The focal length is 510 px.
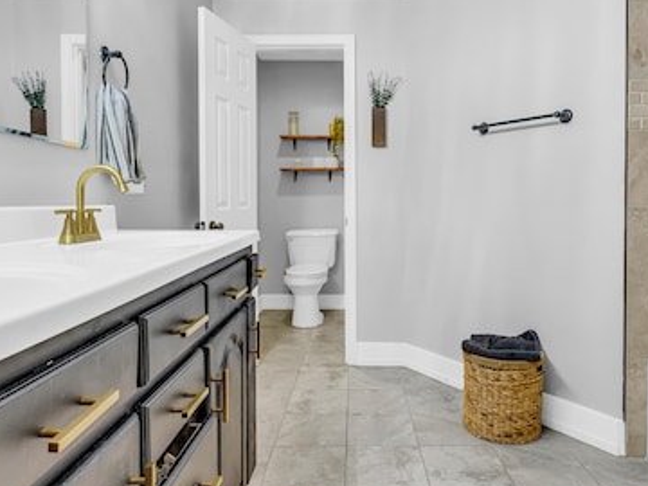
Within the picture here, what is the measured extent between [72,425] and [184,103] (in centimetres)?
248

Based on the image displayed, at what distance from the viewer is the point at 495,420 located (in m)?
2.16

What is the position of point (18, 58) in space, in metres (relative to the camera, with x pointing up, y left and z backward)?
(0.52, 0.84, -1.45)

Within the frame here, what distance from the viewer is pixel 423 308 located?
122 inches

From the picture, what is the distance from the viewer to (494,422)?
85.4 inches

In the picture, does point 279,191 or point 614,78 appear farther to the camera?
point 279,191

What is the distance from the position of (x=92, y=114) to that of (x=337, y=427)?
1.68m

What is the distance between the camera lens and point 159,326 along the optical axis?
885 mm

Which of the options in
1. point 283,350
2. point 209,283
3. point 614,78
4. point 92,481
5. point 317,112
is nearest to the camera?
point 92,481

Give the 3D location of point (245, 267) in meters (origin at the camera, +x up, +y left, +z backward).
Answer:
(-0.07, 0.24, -1.60)

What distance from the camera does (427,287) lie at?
305cm

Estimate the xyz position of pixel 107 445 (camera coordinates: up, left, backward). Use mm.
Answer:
(-276, 294, -719)

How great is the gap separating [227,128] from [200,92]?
31cm

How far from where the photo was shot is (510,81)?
2495mm

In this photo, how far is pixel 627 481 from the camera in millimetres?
1842

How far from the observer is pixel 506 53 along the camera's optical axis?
2507mm

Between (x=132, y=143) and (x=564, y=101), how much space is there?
1.86 meters

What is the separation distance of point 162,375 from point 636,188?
6.31 ft

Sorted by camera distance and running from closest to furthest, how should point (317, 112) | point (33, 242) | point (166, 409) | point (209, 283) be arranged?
point (166, 409) → point (209, 283) → point (33, 242) → point (317, 112)

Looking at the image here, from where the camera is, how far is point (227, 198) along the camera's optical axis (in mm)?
2862

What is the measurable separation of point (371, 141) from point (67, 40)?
1.87m

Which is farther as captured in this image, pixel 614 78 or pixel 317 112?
pixel 317 112

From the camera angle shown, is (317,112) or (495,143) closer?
(495,143)
